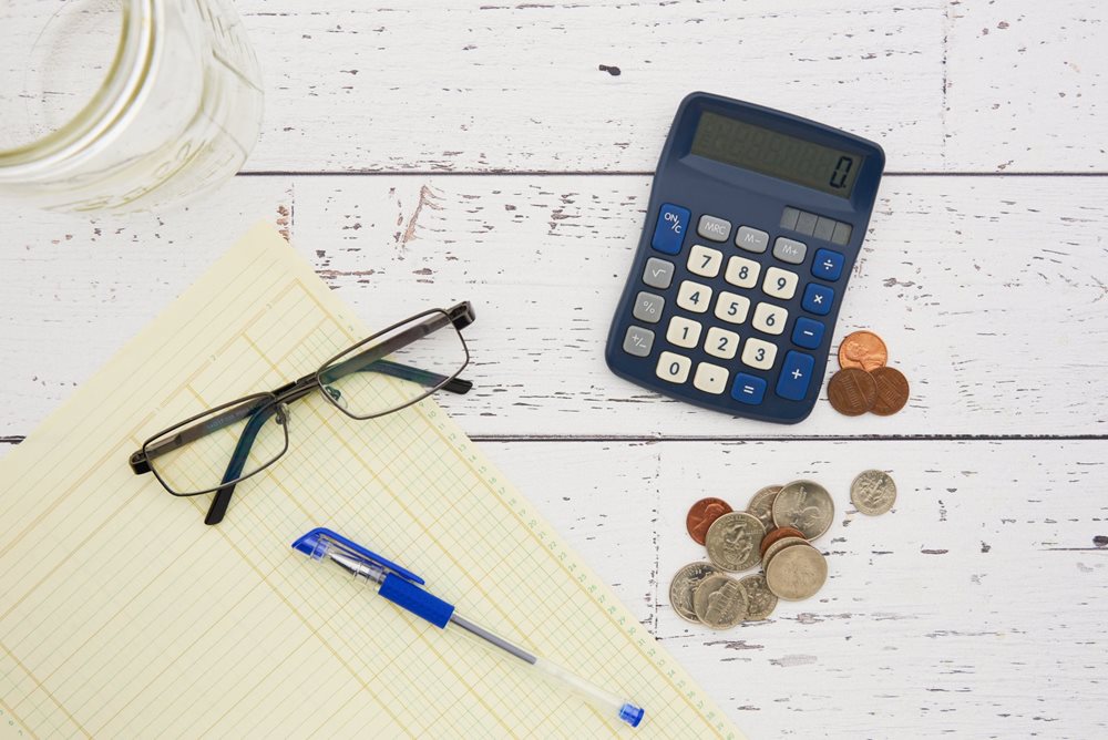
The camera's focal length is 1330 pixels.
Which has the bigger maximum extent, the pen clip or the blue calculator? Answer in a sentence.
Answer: Comparing the pen clip and the blue calculator, the one that measures more along its longest axis is the blue calculator.
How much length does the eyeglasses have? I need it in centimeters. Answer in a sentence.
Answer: The real-world length of the eyeglasses comes to approximately 14.3 cm.
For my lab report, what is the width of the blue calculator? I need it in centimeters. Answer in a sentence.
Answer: The real-world width of the blue calculator is close to 8.0 cm.
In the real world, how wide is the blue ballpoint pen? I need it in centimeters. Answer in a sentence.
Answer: To grasp the blue ballpoint pen, the gripper must open about 1.0 cm.
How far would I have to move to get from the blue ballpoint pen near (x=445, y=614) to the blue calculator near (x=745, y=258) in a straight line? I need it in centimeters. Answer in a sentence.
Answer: In the real scene, the blue ballpoint pen near (x=445, y=614) and the blue calculator near (x=745, y=258) are separated by 17.7 cm, point to point.
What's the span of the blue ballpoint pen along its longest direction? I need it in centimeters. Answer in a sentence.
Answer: The longest measurement of the blue ballpoint pen is around 14.6 cm.
